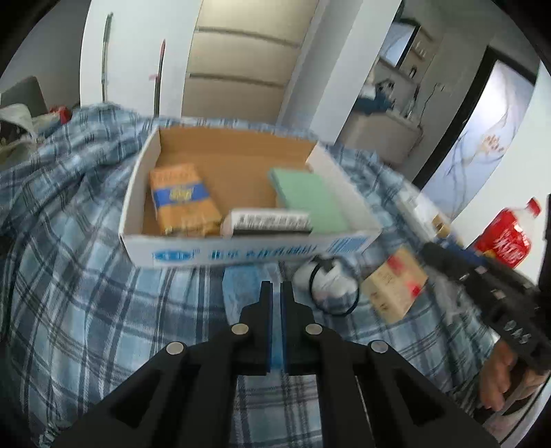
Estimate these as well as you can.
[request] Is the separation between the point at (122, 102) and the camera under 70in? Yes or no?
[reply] yes
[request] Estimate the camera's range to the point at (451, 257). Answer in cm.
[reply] 10.6
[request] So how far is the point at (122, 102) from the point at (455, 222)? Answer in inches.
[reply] 77.3
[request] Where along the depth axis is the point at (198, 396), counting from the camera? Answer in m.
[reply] 0.046
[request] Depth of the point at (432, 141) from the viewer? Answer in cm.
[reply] 141.3
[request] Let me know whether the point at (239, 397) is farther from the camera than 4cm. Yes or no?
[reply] yes
